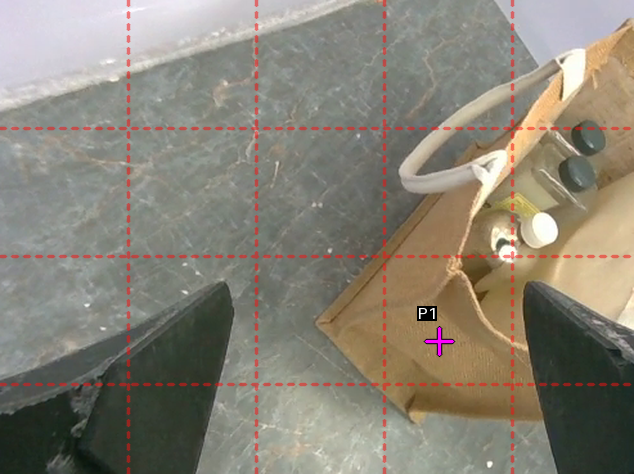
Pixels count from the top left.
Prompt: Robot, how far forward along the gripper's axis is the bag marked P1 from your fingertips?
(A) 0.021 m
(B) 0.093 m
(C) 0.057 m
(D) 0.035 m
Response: B

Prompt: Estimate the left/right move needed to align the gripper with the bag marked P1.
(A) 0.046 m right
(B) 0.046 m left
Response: A

